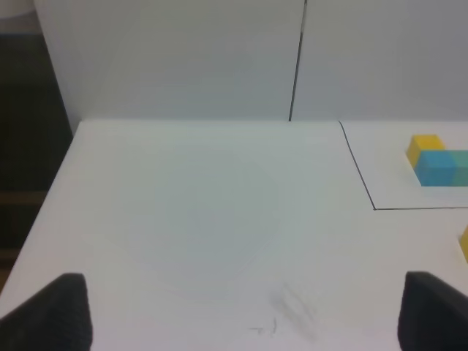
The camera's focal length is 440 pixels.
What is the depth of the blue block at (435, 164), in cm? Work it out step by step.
Physical span ≈ 5.1 cm
Opposite edges: (435, 151), (435, 186)
Span in the image = 186 - 151 = 35 px
Depth = focal length · physical span / span in the image = 440 · 5.1 / 35 = 64.1 cm
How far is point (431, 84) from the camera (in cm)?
74.3
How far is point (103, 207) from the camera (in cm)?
61.8
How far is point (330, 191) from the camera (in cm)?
63.7
